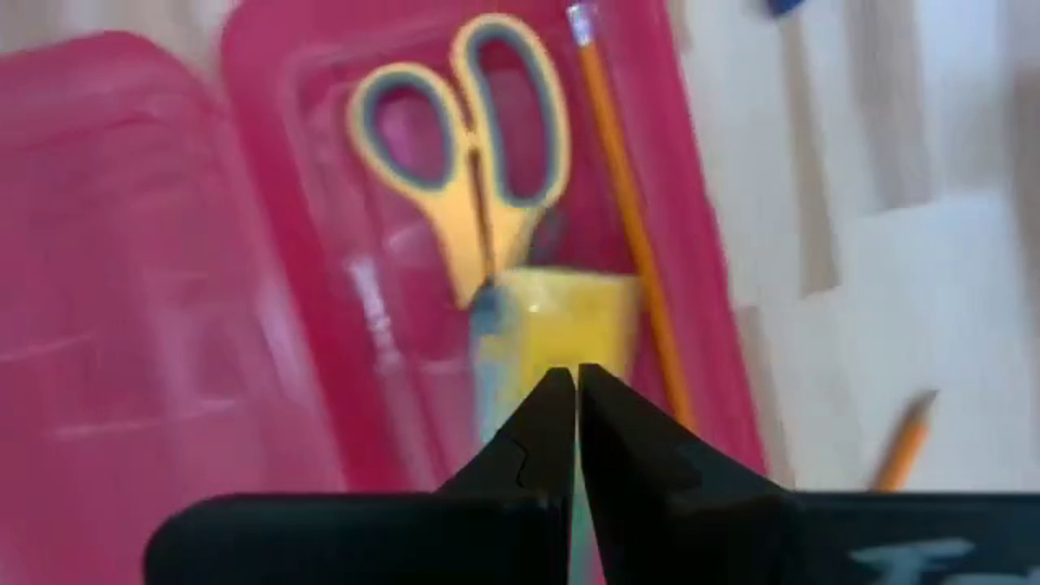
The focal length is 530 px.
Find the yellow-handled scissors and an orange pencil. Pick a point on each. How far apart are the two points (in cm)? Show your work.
Yellow-handled scissors: at (442, 195), depth ~ 18.6 cm
Orange pencil: at (611, 135), depth ~ 19.3 cm
Gap across the image ~ 6.5 cm
Depth gap = 19.3 - 18.6 = 0.7 cm
Straight-line distance = sqrt(gap across the image**2 + depth gap**2) = sqrt(6.5**2 + 0.7**2) = 6.5 cm
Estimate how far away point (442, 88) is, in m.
0.183
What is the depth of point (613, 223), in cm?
20.0
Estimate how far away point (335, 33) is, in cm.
17.6
